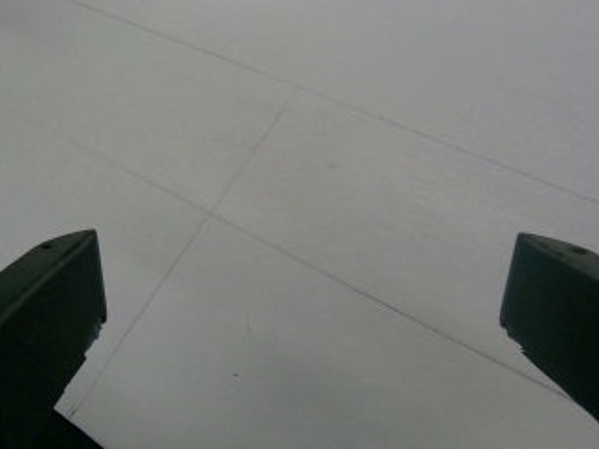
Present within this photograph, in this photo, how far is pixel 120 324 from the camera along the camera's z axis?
17.9cm

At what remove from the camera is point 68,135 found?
22.3 cm

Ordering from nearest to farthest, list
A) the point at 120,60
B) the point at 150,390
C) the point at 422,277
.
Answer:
the point at 150,390 < the point at 422,277 < the point at 120,60

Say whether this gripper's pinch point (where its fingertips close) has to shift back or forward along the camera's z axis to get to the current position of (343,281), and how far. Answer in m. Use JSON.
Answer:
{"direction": "forward", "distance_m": 0.075}

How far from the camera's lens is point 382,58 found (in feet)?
0.80

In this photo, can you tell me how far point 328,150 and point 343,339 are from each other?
9.7 centimetres

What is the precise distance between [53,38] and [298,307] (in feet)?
0.79

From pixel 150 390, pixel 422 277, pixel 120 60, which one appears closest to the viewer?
pixel 150 390

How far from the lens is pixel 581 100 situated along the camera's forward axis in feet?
0.76

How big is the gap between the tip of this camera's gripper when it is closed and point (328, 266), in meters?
0.08

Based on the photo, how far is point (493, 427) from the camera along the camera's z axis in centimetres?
16.4

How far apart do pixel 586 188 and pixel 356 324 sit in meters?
0.13

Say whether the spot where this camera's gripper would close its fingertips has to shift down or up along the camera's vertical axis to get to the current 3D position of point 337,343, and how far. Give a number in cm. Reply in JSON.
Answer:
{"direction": "down", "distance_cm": 4.5}

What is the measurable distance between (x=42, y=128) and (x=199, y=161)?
0.10m

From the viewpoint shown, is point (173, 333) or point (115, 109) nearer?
point (173, 333)

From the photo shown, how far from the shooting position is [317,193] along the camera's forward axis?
207mm

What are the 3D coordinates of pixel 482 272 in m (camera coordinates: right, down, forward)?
(0.081, 0.021, 0.190)

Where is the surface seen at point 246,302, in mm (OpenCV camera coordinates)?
(-24, 35, 184)

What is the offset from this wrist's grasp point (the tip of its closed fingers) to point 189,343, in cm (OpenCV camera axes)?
(-4.7, 4.6, 6.3)

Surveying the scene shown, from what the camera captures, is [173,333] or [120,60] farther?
[120,60]

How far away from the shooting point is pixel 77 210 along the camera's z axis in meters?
0.20

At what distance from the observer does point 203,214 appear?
202 millimetres

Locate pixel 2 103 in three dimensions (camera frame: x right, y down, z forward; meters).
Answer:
(-0.182, -0.074, 0.233)

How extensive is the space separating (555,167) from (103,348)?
233mm

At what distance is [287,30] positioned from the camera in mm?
255

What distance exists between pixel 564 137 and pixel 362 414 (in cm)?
17.3
